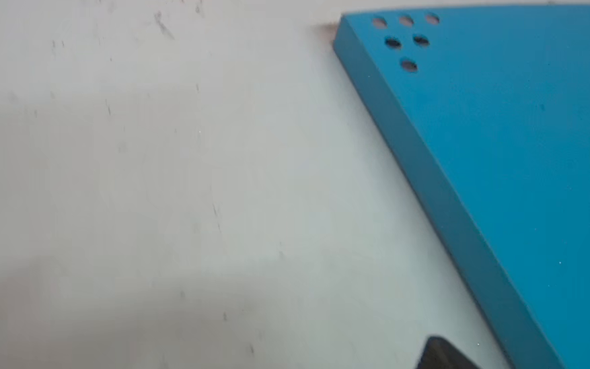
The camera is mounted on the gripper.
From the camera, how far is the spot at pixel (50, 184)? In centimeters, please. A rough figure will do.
17
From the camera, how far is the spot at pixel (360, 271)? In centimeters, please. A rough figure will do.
18
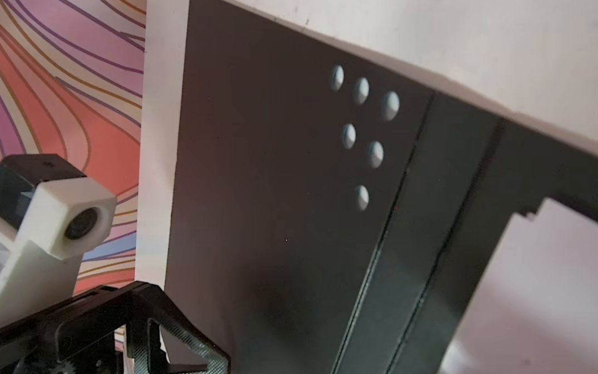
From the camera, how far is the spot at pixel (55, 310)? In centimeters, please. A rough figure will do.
22
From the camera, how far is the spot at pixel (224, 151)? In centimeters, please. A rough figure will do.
24
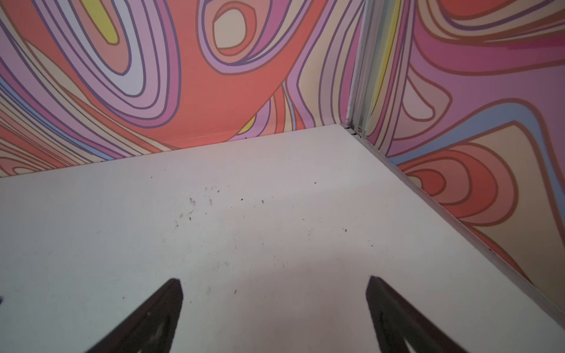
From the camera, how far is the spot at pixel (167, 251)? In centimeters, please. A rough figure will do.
23
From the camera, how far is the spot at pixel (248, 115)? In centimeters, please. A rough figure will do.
42
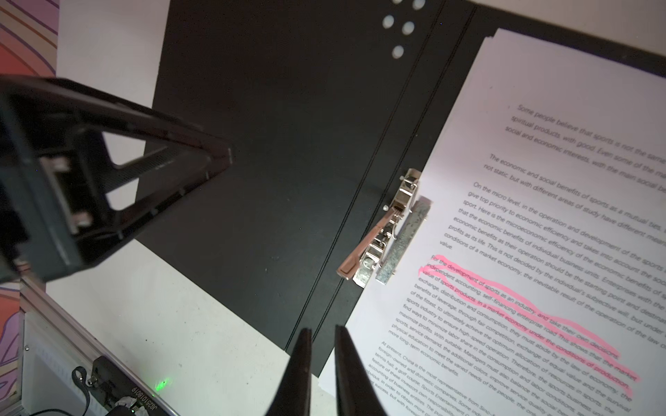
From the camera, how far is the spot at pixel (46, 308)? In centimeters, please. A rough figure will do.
39
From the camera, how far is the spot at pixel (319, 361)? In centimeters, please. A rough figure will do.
23
